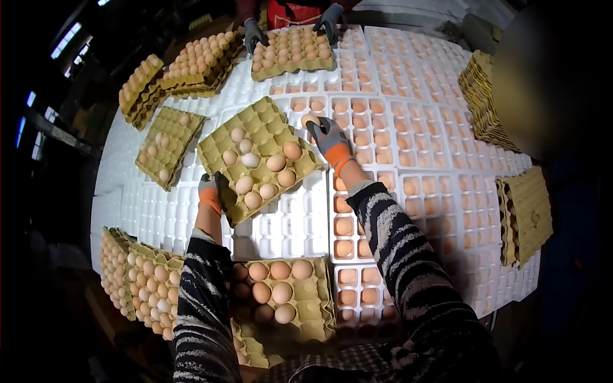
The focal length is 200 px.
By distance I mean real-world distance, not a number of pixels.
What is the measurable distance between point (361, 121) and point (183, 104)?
718 mm

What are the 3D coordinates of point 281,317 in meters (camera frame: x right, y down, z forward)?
(-0.069, 0.268, 0.341)

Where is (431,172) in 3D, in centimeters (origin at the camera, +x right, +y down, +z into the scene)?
(32.5, -4.6, 48.0)

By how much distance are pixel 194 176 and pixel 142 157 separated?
0.286m

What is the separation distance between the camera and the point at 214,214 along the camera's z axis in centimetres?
39.2

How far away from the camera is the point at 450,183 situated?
18.82 inches

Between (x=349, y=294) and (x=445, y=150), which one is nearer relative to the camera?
(x=349, y=294)

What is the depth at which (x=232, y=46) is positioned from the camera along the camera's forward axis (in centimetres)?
58.1

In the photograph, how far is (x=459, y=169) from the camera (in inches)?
19.19

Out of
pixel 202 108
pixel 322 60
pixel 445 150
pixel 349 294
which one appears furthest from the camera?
pixel 202 108

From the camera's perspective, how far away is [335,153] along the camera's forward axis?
1.378 feet

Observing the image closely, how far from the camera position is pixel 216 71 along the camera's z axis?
56.0 cm

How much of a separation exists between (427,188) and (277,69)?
620 mm

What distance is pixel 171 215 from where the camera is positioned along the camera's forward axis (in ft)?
1.708

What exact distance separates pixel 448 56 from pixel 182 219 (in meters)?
1.280

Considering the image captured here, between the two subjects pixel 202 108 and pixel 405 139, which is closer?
pixel 405 139

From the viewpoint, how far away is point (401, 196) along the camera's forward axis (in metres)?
0.475

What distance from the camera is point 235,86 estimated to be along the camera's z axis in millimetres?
617

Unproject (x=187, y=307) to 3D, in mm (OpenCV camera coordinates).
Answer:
(-208, 194, 227)

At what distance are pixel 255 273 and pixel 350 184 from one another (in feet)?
0.935

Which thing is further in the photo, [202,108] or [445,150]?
[202,108]

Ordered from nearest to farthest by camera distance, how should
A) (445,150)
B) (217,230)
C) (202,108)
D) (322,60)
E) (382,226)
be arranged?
(382,226) < (217,230) < (445,150) < (322,60) < (202,108)

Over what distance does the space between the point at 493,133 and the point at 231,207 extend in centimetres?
82.4
